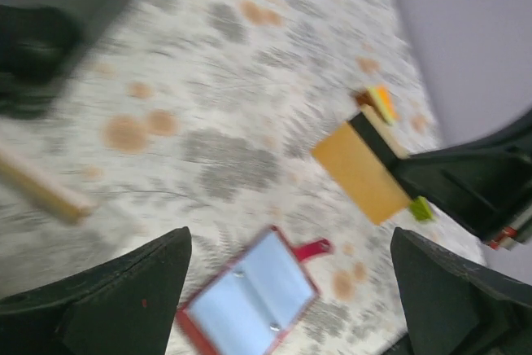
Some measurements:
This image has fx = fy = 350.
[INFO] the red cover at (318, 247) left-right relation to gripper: right
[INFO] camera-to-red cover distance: 0.435m
